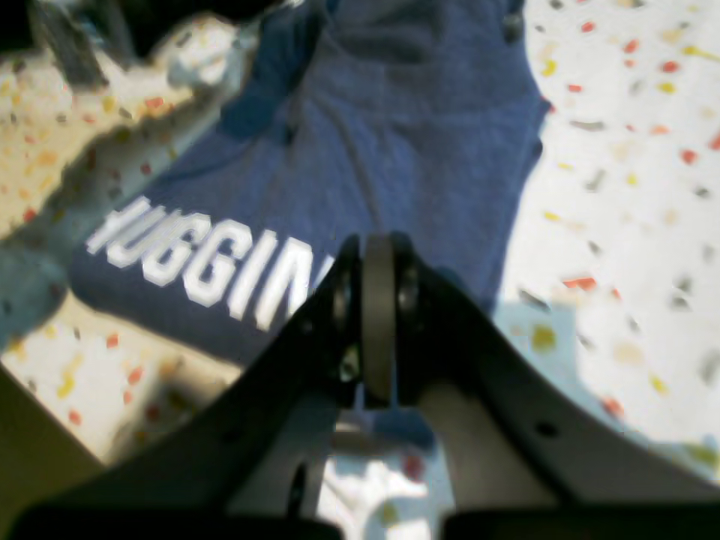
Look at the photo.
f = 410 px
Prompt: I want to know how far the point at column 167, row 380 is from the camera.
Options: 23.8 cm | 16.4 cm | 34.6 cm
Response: 23.8 cm

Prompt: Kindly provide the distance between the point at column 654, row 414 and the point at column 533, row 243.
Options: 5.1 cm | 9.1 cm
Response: 9.1 cm

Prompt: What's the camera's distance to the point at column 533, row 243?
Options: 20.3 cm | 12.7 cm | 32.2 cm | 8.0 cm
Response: 20.3 cm

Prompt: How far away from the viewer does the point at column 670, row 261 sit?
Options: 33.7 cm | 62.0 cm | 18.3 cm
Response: 18.3 cm

